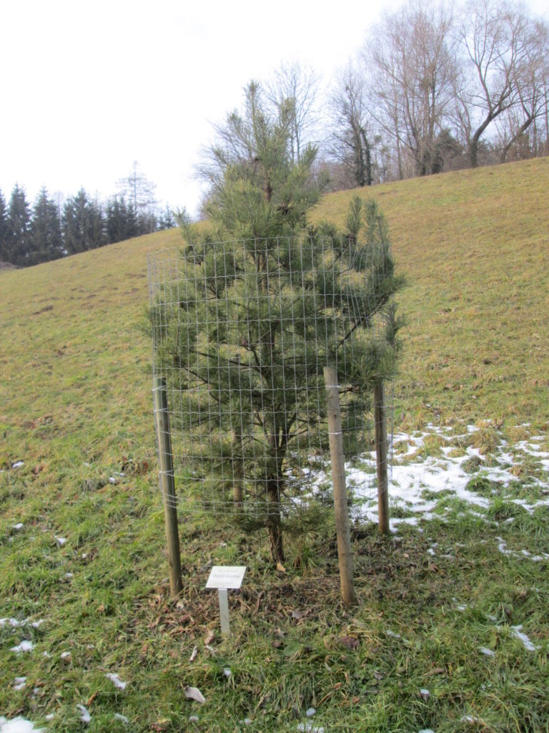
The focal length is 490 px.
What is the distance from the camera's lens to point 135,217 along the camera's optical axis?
127ft

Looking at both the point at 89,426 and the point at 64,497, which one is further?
the point at 89,426

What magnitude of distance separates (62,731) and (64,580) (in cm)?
140

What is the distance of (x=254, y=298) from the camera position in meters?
3.04

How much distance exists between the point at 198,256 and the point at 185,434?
121cm

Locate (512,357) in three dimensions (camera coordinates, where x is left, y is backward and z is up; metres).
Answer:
(-3.40, -6.96, 0.13)

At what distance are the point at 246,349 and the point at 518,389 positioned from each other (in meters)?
4.34

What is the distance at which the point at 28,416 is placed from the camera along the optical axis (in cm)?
693

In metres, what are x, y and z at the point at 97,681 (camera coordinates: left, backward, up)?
(0.94, -2.58, -1.67)

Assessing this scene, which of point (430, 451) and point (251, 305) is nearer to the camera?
point (251, 305)

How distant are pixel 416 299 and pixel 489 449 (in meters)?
5.76

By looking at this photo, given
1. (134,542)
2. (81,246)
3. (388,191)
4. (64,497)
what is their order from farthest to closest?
(81,246), (388,191), (64,497), (134,542)

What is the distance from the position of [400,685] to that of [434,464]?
2697mm

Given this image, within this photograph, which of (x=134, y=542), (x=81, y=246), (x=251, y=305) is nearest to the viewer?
(x=251, y=305)

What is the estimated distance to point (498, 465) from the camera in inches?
184

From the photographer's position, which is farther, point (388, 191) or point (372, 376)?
point (388, 191)

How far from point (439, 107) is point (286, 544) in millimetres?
29622

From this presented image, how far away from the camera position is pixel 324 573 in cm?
334

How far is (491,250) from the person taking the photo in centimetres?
1184

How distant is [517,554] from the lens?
3398 mm

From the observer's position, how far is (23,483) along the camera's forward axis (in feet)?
16.8

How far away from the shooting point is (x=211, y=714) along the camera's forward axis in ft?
7.69

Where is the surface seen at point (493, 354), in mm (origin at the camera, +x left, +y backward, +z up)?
(-3198, -7125, 172)
